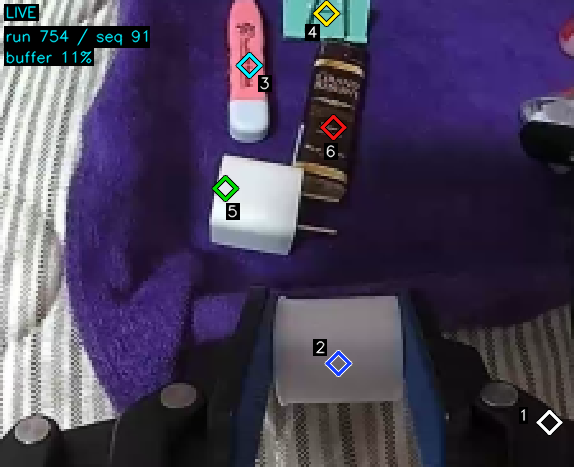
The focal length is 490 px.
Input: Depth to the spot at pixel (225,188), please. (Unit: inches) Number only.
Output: 6.4
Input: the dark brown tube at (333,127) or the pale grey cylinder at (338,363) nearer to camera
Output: pale grey cylinder
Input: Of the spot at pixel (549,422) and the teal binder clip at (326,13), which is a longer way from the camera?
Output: teal binder clip at (326,13)
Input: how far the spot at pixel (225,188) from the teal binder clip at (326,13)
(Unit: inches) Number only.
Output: 4.4
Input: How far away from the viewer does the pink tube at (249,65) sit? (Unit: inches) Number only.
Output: 7.8
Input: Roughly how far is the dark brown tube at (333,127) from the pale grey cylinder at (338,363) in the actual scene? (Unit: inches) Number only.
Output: 4.5
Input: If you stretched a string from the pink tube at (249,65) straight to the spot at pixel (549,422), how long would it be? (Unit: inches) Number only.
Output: 6.9
